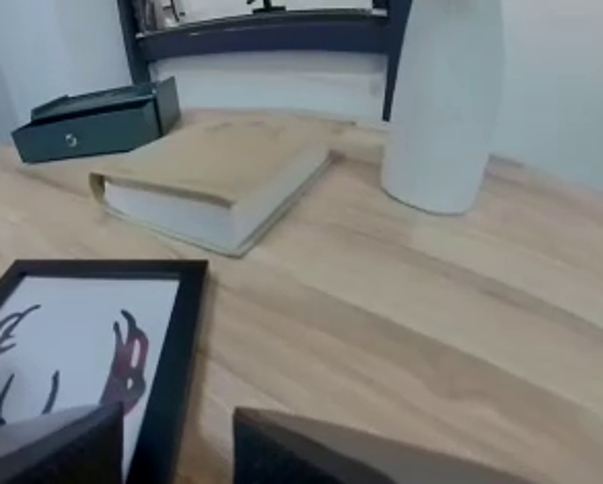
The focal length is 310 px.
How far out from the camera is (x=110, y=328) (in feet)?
0.448

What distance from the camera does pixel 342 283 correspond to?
201 millimetres

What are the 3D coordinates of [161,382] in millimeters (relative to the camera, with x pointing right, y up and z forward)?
(-58, -63, 119)

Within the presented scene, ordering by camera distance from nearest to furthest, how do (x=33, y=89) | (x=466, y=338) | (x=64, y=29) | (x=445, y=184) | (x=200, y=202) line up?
1. (x=466, y=338)
2. (x=200, y=202)
3. (x=445, y=184)
4. (x=64, y=29)
5. (x=33, y=89)

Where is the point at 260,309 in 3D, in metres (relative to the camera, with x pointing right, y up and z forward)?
(-0.022, -0.039, 0.176)

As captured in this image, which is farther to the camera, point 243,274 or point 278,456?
point 243,274

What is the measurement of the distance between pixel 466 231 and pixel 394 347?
0.472 feet

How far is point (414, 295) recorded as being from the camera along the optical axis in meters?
0.198

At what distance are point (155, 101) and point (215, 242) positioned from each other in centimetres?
32.5

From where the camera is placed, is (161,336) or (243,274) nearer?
(161,336)

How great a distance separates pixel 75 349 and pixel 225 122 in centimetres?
29.4

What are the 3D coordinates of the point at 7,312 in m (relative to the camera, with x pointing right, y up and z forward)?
(-0.175, -0.043, 0.130)

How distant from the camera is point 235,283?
7.54 inches

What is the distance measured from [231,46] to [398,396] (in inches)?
39.59

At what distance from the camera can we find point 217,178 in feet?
0.696

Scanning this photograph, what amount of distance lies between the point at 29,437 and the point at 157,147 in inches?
10.98

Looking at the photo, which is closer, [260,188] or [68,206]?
[260,188]

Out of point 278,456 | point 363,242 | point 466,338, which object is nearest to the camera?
point 278,456

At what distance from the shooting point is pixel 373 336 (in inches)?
6.66

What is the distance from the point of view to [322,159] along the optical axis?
0.344 m

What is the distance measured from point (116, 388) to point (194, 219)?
0.127 m

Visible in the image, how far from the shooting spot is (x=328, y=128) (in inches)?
18.68

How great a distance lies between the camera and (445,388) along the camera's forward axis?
14.8 centimetres
